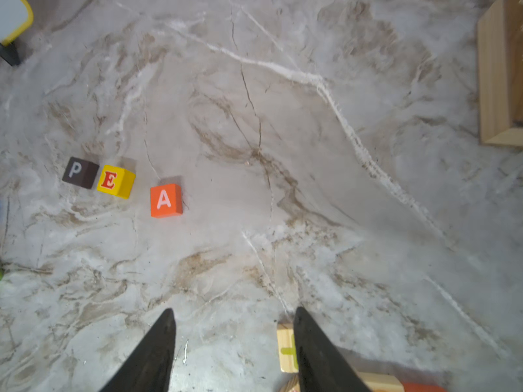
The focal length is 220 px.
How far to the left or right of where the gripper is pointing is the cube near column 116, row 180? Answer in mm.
left: 130 mm

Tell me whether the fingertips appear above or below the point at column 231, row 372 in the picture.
above

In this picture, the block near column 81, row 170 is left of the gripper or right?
left

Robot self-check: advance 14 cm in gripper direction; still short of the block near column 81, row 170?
yes

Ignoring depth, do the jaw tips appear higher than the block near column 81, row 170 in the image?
no

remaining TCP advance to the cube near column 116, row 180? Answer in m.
0.155 m

